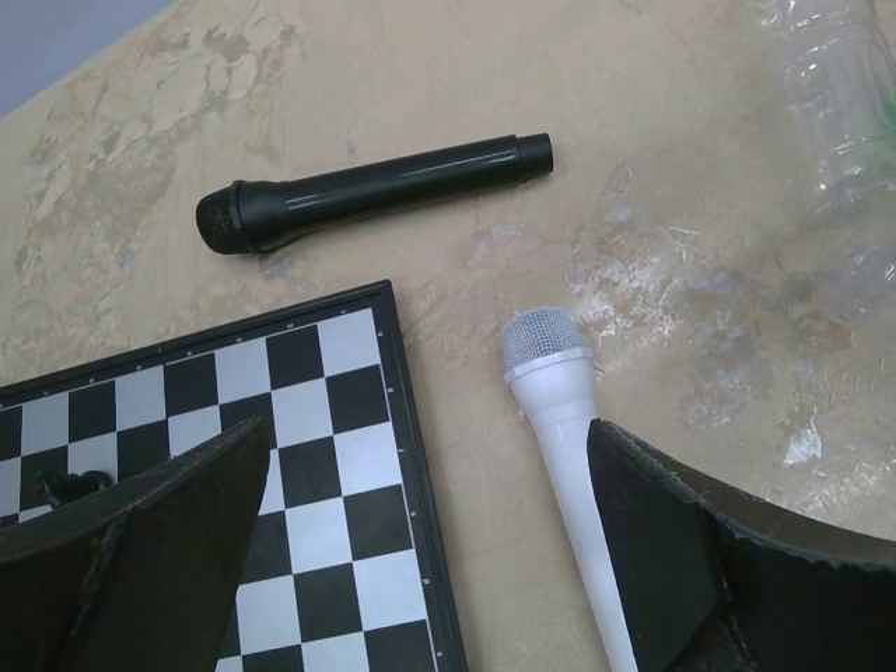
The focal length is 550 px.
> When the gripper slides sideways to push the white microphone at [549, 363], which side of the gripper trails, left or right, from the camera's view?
left
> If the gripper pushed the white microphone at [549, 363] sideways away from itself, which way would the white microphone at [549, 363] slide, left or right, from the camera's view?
right
